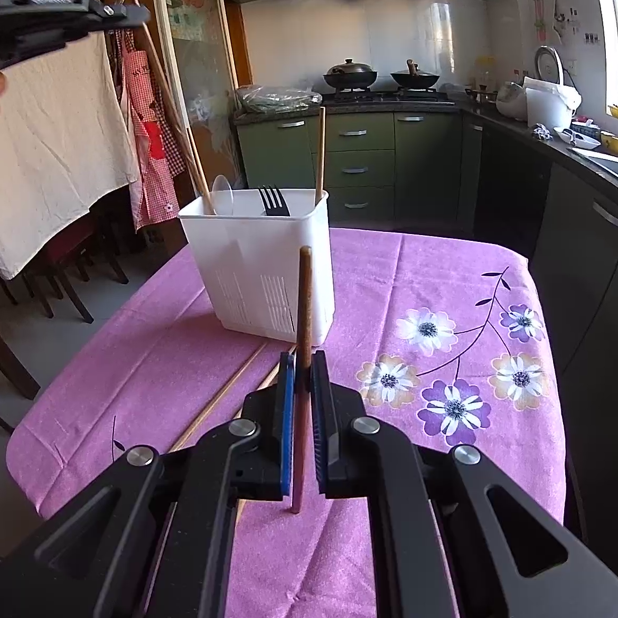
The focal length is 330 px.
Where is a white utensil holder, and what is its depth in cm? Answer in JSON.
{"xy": [254, 264], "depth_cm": 30.2}
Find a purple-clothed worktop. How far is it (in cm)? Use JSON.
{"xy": [406, 275], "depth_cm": 43.1}
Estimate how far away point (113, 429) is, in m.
0.285
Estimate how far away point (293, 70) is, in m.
1.832
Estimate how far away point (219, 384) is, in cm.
32.6
